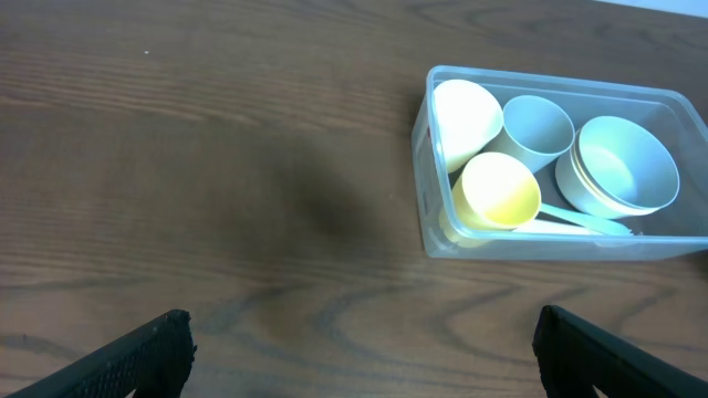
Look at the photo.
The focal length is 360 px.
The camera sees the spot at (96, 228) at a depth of 33 centimetres.
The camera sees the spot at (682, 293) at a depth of 40 centimetres.
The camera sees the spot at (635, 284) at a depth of 40 centimetres.
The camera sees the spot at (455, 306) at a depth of 36 centimetres.
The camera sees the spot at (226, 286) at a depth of 33 centimetres.
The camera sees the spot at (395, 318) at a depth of 34 centimetres.
